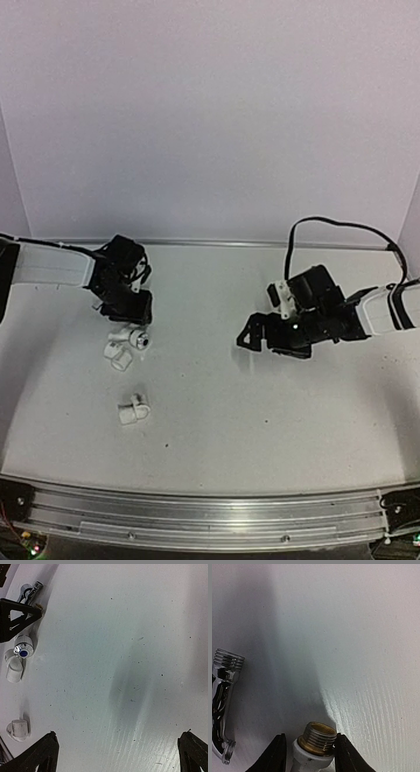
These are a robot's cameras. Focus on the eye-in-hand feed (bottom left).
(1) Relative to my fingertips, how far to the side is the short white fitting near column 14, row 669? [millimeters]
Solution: 206 millimeters left
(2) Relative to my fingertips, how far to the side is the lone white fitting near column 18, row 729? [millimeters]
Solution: 193 millimeters left
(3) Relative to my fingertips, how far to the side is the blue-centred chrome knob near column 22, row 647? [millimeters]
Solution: 175 millimeters left
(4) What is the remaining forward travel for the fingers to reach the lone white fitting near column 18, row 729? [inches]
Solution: about 3.5 inches
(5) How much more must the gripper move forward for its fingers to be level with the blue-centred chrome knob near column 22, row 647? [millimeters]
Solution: about 163 millimeters
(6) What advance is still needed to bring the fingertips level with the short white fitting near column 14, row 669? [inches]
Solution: about 6.2 inches
